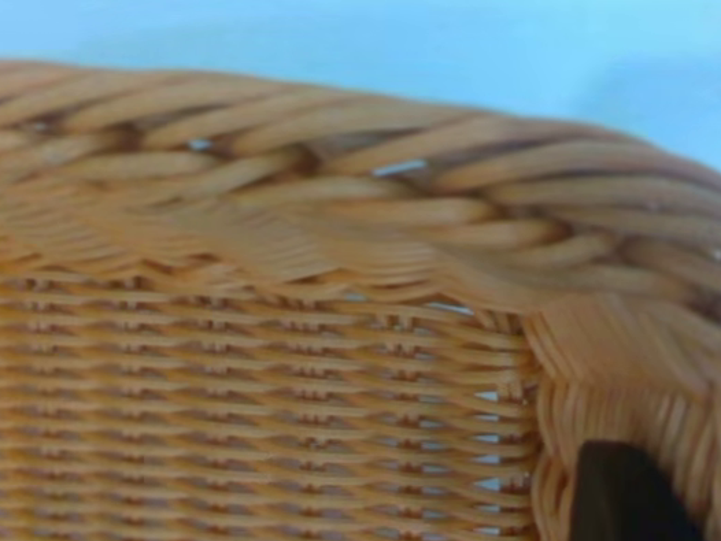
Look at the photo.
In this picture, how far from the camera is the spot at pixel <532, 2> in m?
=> 0.220m
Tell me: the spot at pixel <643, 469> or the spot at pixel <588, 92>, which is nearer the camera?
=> the spot at pixel <643, 469>
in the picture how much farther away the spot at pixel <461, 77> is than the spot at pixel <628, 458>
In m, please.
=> 0.108m
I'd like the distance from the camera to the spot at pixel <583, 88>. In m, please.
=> 0.216m
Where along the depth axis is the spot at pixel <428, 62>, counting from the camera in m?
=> 0.226m
